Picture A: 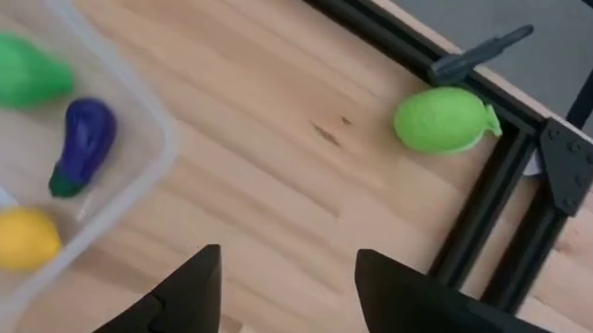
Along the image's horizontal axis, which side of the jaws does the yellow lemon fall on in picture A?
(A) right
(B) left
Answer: B
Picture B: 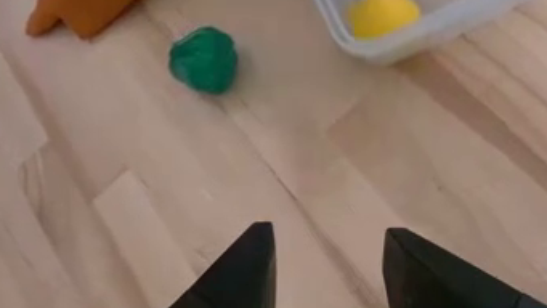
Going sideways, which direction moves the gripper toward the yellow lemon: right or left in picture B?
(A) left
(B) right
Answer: B
